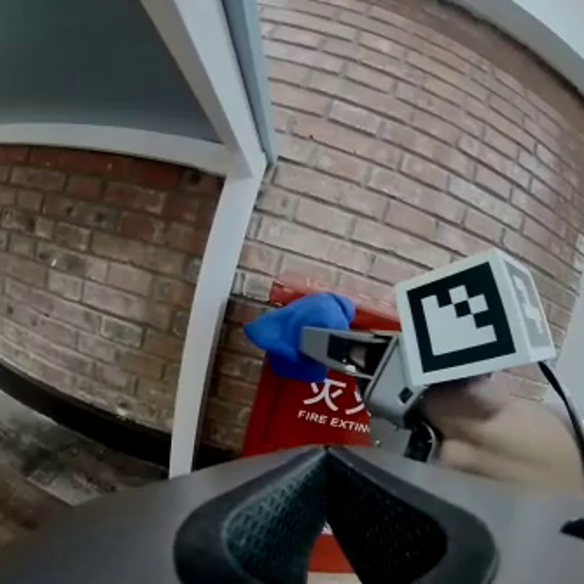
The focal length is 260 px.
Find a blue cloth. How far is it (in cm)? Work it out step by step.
Location: (275, 333)
Endpoints: (275, 371), (313, 294)
Size in the image = √((313 - 275)² + (371 - 294)²) = 86 px
Actual size ≈ 9.3 cm
Distance from the camera = focal length × actual size / size in the image = 260 × 9.3 / 86 = 28.1 cm
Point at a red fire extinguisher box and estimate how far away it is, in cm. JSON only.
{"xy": [294, 413], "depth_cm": 33.0}
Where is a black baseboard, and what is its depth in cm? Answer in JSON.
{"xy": [149, 444], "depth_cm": 53.0}
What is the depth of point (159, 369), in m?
0.522
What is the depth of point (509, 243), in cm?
57.9
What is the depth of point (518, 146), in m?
0.543
